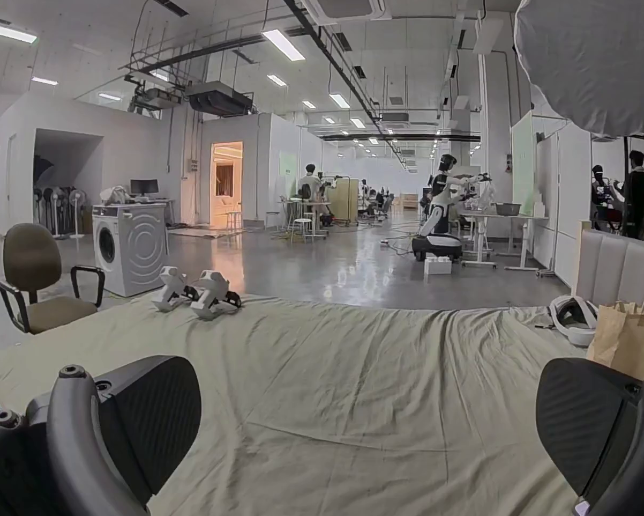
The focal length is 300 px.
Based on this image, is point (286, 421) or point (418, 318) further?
point (418, 318)

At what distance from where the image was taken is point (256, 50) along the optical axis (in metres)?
6.304

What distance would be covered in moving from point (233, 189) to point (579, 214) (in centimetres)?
728.4

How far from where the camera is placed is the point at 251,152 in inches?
279.35

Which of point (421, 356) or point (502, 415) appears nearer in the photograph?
point (502, 415)

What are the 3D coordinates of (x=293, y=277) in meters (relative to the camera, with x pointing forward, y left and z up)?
(3.616, 0.335, -0.234)

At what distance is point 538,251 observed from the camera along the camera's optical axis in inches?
137.63

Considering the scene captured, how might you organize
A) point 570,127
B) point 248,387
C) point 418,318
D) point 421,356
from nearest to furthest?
point 248,387 → point 421,356 → point 418,318 → point 570,127

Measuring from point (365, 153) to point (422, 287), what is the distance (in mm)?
4750

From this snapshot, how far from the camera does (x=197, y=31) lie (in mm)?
5658

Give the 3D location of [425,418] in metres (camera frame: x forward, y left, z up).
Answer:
(0.579, -0.207, -0.352)

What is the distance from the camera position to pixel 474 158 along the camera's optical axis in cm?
600.2

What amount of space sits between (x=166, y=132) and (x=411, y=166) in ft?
20.658

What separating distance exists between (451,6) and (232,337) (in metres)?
6.899

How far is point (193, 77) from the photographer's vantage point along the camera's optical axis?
6.439 metres

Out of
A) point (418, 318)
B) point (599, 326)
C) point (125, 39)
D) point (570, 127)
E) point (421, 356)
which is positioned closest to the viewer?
point (599, 326)

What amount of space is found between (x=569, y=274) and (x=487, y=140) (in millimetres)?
3656

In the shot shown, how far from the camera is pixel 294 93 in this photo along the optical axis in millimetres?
7049

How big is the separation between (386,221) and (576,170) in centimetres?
476.7

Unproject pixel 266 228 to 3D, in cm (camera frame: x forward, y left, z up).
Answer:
(723.3, 133.4, 68.9)

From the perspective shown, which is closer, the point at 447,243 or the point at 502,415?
the point at 502,415

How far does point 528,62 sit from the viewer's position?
2.826ft

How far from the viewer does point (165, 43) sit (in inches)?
229.19
